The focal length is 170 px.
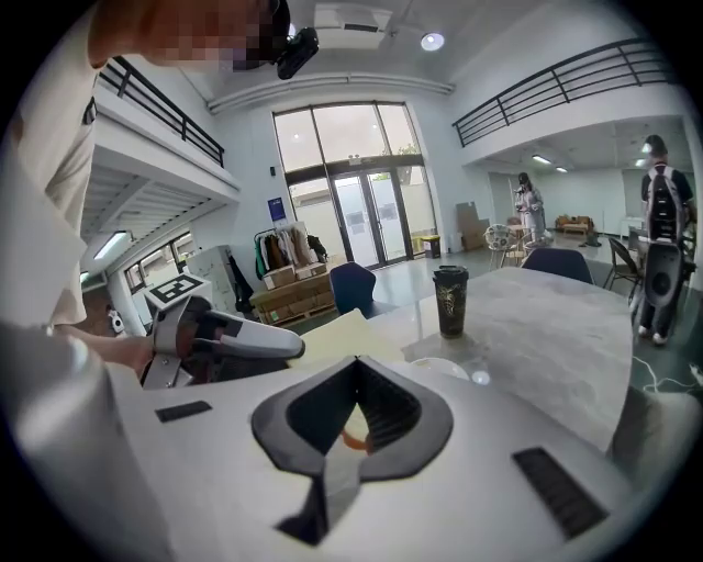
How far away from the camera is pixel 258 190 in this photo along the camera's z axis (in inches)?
112.07

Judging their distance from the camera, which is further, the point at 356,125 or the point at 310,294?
the point at 356,125

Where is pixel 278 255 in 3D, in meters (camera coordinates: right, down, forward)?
(-1.408, -0.408, 2.830)

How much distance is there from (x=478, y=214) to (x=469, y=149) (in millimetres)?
1732

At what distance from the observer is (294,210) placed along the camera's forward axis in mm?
3335

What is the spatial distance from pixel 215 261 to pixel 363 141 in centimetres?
412.4

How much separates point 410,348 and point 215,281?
11.905 ft

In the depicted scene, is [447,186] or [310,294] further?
[447,186]

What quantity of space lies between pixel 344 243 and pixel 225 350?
145.63 inches

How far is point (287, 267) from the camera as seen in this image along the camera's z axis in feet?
7.931

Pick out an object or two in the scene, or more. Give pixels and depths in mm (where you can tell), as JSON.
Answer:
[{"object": "bench", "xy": [549, 328]}, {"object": "slice", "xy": [328, 328]}, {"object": "cup", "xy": [448, 299], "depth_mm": 365}]

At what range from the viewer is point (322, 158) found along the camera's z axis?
3171 mm

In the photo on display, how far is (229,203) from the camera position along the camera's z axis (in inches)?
105.66

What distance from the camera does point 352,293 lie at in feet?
4.188

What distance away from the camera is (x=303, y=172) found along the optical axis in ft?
10.362

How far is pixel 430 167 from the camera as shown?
342.5 centimetres

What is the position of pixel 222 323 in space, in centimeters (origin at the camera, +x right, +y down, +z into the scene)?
(-12.9, 4.4, 13.2)

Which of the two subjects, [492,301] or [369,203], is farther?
[369,203]
